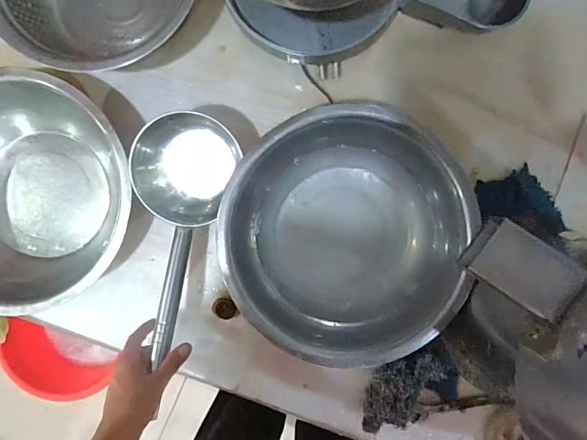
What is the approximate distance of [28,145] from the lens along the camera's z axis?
60.7 centimetres

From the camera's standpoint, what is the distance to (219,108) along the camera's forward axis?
624 millimetres

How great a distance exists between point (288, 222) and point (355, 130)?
0.162 meters

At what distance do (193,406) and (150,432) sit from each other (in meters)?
0.163

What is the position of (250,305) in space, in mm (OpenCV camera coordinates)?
(-54, 109, 514)

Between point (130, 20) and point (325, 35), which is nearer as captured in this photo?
point (325, 35)

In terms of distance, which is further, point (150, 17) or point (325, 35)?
point (150, 17)

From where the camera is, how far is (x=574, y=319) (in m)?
0.262

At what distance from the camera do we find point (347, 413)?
1.932 ft

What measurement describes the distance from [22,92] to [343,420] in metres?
0.636

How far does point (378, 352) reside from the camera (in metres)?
0.502

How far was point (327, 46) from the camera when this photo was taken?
1.822 ft

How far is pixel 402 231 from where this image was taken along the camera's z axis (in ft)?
1.900

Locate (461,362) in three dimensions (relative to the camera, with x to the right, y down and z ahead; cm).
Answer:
(22.8, 19.4, 54.7)

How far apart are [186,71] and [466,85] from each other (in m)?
0.414

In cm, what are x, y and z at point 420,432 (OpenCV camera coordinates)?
(18.5, 30.8, 58.4)

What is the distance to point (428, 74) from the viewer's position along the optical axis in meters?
0.595

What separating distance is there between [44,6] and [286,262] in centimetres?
50.9

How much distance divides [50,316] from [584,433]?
23.77 inches

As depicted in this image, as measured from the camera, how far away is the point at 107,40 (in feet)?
1.985
